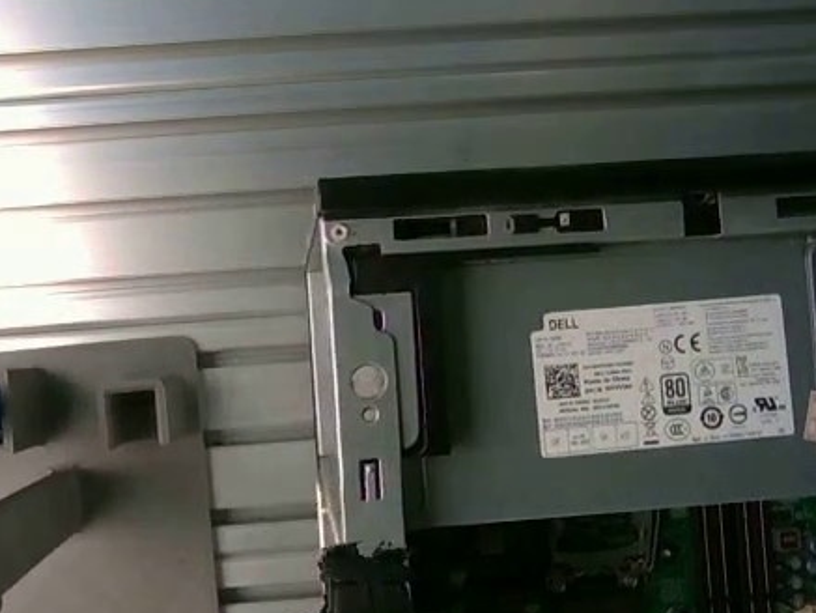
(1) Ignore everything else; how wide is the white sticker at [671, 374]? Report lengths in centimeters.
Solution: 4.2 cm
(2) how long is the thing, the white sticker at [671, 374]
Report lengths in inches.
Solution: 3.0 in
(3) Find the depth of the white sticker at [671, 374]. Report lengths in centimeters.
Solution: 21.9 cm
